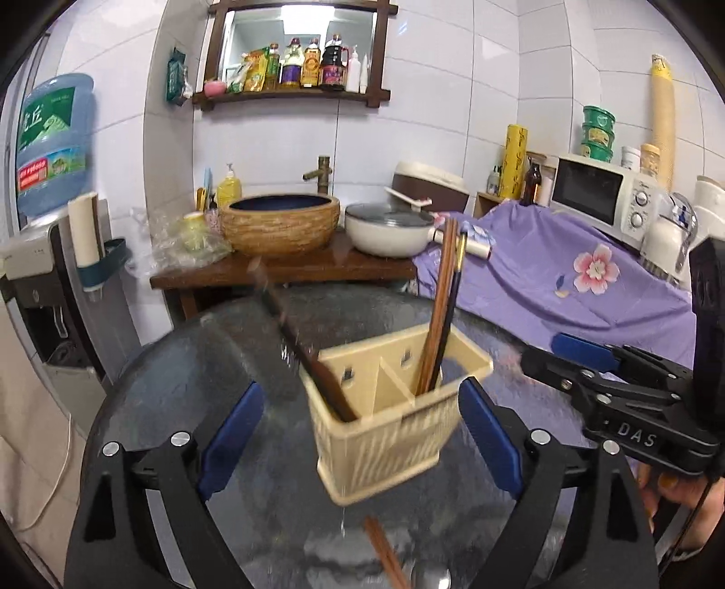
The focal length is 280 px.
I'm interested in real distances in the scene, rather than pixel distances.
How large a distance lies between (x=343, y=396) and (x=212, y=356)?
1.045 feet

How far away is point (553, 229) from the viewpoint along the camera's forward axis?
2.588 ft

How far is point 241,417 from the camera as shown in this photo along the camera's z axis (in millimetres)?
89

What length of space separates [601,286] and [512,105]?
3.416ft

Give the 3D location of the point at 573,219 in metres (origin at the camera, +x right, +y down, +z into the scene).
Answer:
(0.759, -0.305, 0.751)

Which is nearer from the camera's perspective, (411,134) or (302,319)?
(302,319)

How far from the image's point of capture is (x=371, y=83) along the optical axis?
0.841m

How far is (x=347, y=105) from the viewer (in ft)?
2.974

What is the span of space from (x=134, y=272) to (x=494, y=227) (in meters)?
1.260

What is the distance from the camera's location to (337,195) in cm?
109.8

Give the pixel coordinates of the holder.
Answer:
(385,407)

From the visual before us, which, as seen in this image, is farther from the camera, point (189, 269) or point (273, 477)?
point (189, 269)

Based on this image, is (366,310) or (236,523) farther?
(366,310)

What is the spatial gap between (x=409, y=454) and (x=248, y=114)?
1.183 m

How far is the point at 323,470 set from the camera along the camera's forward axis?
0.261 m

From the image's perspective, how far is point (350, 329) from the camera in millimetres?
515

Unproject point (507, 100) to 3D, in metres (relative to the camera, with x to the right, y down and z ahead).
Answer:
(0.727, -1.021, 0.967)

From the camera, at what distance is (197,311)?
0.738 metres
